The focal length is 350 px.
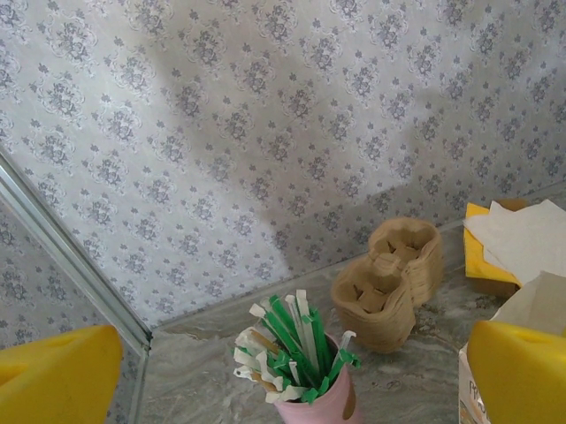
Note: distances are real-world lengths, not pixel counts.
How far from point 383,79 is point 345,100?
0.075m

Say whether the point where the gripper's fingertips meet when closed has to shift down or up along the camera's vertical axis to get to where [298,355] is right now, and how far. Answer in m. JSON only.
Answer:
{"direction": "down", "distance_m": 0.135}

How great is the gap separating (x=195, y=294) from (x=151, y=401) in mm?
221

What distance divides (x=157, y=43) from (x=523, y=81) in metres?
0.661

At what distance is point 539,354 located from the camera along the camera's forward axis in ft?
0.229

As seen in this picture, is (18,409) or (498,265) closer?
(18,409)

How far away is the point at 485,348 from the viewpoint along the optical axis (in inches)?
3.39

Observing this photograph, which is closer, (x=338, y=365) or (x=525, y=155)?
(x=338, y=365)

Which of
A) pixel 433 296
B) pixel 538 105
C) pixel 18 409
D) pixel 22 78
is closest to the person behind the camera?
pixel 18 409

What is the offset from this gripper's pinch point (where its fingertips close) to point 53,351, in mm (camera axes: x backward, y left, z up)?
(18, 52, 5)

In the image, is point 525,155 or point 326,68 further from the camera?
point 525,155

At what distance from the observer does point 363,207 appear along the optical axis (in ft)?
2.409

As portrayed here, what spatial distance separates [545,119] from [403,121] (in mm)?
321

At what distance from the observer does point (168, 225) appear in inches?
26.35

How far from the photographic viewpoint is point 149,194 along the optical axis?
0.630 metres

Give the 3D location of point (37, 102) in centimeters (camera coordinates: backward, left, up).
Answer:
(-51.9, 37.8, 16.6)

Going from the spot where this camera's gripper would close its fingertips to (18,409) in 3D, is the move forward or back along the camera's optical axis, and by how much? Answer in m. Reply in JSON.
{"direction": "back", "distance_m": 0.032}

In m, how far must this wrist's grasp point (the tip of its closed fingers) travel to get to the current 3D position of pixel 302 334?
0.369

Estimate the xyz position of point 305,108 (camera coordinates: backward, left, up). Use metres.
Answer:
(-0.605, -0.032, 0.182)

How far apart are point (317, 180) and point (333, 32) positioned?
10.31 inches

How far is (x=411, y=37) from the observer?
57.8 centimetres

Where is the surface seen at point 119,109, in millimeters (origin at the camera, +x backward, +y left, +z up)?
(-547, 266, 164)

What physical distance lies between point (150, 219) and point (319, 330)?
0.393 meters

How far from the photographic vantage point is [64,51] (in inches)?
19.41

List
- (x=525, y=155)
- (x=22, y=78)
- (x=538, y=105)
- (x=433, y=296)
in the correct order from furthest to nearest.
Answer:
(x=525, y=155), (x=538, y=105), (x=433, y=296), (x=22, y=78)

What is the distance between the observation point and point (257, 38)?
53.4cm

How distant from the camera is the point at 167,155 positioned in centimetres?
60.1
